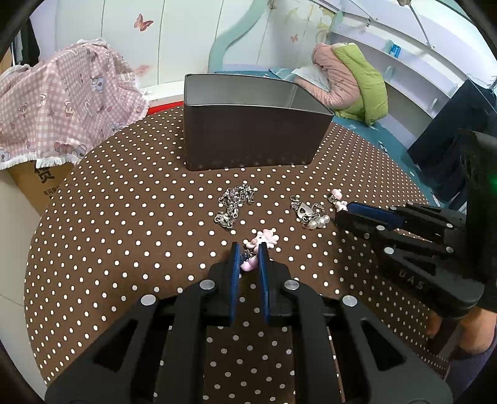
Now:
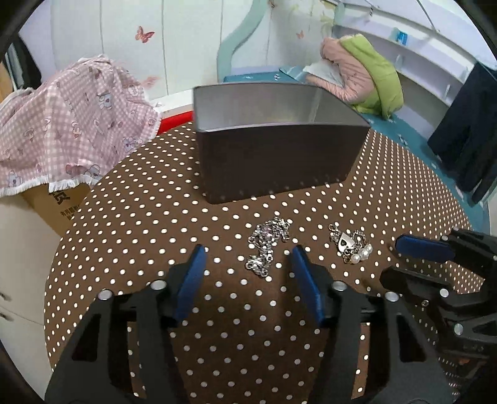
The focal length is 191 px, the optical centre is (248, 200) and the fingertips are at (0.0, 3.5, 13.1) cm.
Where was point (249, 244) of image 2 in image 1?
[218, 204]
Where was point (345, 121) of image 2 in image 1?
[311, 110]
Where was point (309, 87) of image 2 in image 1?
[290, 83]
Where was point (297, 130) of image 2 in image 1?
[270, 111]
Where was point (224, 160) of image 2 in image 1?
[205, 131]
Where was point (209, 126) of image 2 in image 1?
[197, 102]
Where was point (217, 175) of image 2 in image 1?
[197, 144]
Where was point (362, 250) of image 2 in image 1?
[319, 219]
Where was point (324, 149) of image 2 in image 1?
[289, 130]
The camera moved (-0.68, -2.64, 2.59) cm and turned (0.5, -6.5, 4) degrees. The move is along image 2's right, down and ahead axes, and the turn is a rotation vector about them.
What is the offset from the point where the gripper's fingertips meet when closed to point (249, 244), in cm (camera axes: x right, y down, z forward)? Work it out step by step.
Match in image 1: (218, 204)
Lens distortion: small
Without the rotation = (218, 204) rotated by (-0.5, 6.5, -4) degrees = (240, 207)
Parallax in y = 207 - 244 = -37 px
Pixels from centre = 207 - 200 = 7 px
Depth = (focal length · move down - pixels from centre · move ahead) / parallax = (191 · (-2.64) - 7 · 2.59) / (-37) = (-504.24 - 18.13) / (-37) = -522.37 / (-37) = 14.1 cm
Right of the camera ≈ 0.0 cm
Down from the camera ≈ 3.4 cm
Offset = (right, down, depth) - fingertips = (0.0, 3.4, 14.1) - (0.0, 3.5, 13.1) = (0.0, -0.1, 1.0) cm
Would closing now pinch that exact spot? maybe
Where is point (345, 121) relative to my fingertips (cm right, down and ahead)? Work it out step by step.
Match in image 1: (311, 110)
Lens distortion: too large to triangulate
Estimated depth ≈ 16.0 cm
Right of the camera ≈ 9.6 cm
Down from the camera ≈ -7.7 cm
Offset = (right, down, depth) - fingertips = (9.6, -7.7, 16.0) - (0.0, 3.5, 13.1) = (9.6, -11.2, 2.9) cm
Would closing now pinch that exact spot? no
